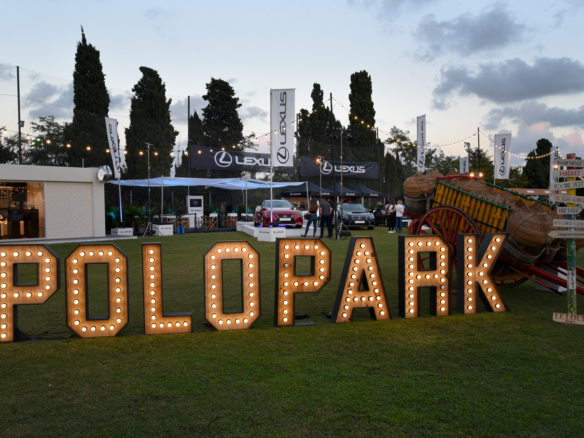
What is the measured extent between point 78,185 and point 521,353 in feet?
58.8

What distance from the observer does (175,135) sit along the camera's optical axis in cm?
3590

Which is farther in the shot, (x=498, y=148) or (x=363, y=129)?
(x=363, y=129)

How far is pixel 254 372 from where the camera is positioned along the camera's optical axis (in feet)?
12.1

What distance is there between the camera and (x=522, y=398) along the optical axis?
127 inches

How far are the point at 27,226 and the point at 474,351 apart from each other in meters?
18.1

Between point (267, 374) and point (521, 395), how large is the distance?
6.47 ft

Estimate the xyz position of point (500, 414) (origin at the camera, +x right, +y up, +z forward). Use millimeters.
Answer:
(1430, -1342, 2987)

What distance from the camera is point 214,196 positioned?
3144 cm

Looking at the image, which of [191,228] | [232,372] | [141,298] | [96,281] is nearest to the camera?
[232,372]

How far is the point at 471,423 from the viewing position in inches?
113

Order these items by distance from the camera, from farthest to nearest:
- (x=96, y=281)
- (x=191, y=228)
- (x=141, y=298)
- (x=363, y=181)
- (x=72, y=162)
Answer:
(x=363, y=181) > (x=72, y=162) > (x=191, y=228) > (x=96, y=281) > (x=141, y=298)

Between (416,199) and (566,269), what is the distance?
248 cm

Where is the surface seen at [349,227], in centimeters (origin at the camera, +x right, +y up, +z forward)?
(305, -43, 2287)

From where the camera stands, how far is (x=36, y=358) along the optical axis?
406cm

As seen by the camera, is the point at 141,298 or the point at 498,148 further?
the point at 498,148

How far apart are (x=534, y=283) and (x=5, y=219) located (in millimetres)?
18137

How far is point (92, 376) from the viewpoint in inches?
143

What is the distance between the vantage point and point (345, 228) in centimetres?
2226

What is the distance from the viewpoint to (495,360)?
158 inches

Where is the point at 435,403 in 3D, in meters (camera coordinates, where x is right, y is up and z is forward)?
(1.04, -1.33, 3.14)

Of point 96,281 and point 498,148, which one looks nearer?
point 96,281

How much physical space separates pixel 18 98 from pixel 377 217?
2195 cm
